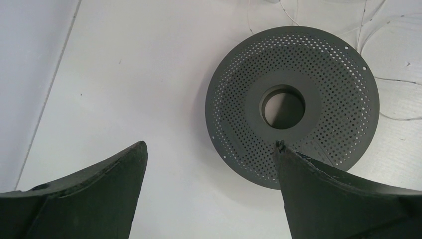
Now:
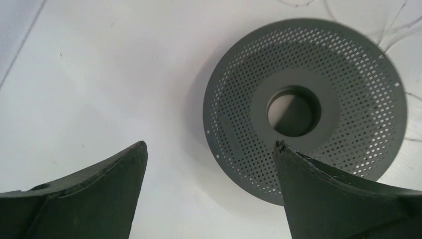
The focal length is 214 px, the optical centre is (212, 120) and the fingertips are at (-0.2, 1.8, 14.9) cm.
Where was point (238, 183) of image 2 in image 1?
[246, 177]
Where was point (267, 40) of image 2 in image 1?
[249, 51]
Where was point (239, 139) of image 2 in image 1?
[240, 139]
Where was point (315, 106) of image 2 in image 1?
[302, 99]
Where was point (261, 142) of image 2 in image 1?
[258, 138]
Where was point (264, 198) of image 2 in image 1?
[270, 186]
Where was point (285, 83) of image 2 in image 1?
[271, 84]
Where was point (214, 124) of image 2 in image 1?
[217, 129]
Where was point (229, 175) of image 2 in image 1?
[236, 171]
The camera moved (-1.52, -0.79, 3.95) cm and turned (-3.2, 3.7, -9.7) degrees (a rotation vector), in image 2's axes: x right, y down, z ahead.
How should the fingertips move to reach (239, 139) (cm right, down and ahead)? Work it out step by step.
Same point in image 1: (240, 139)
Lens distortion: small
Without the rotation = (240, 139) rotated by (3.2, -3.7, 9.7) degrees = (223, 130)
Parallax in x = 223 - 239 = -16 px
Pixels from centre = 223 - 212 = 11 px
Depth = (focal length * move right - pixels from centre * move ahead) / parallax = (214 * (-1.52) - 11 * 3.95) / (-16) = (-325.28 - 43.45) / (-16) = -368.73 / (-16) = 23.0 cm
Right of the camera = (x - centre x) * depth / focal length = (239 - 212) * 23.0 / 214 = 2.9 cm
Down from the camera = (y - centre y) * depth / focal length = (139 - 120) * 23.0 / 214 = 2.0 cm
Offset = (right, down, depth) - fingertips = (2.9, 2.0, 23.0) - (-0.2, 1.8, 14.9) = (3.1, 0.2, 8.1) cm
Between the fingers? no
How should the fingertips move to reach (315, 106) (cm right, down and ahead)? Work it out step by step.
Same point in image 1: (302, 99)
Lens distortion: small
Without the rotation = (302, 99) rotated by (3.2, -3.7, 9.7) degrees = (290, 102)
Parallax in x = 290 - 315 = -25 px
Pixels from centre = 290 - 212 = 78 px
Depth = (focal length * move right - pixels from centre * move ahead) / parallax = (214 * (-1.52) - 78 * 3.95) / (-25) = (-325.28 - 308.1) / (-25) = -633.38 / (-25) = 25.3 cm
Right of the camera = (x - centre x) * depth / focal length = (315 - 212) * 25.3 / 214 = 12.2 cm
Down from the camera = (y - centre y) * depth / focal length = (106 - 120) * 25.3 / 214 = -1.7 cm
Offset = (right, down, depth) - fingertips = (12.2, -1.7, 25.3) - (-0.2, 1.8, 14.9) = (12.4, -3.5, 10.4) cm
Between the fingers? no
